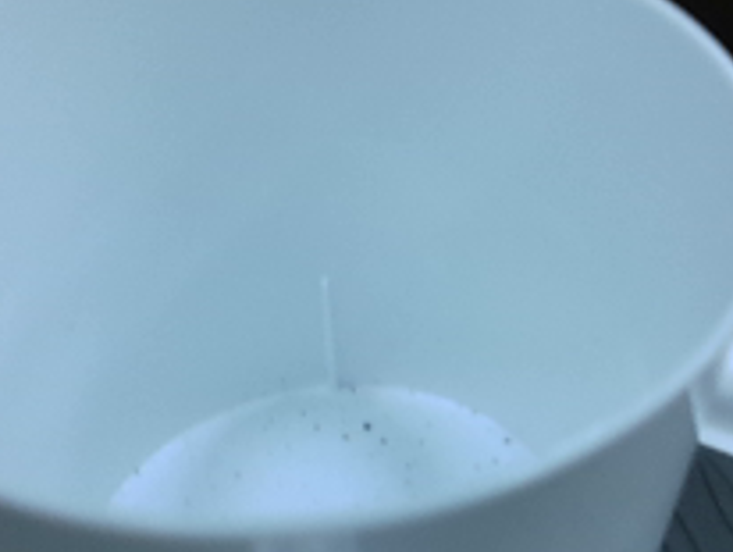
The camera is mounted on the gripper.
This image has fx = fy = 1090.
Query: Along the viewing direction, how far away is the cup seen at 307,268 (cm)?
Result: About 13.8 cm from the camera.
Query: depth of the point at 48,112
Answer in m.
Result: The point at 48,112 sits about 0.107 m away.
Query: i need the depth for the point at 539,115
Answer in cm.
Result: Roughly 11.2 cm.
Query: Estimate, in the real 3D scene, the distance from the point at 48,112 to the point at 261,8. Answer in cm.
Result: Roughly 2.3 cm.
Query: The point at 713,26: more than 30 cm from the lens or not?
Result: Yes
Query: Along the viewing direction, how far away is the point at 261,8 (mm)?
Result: The depth is 112 mm.
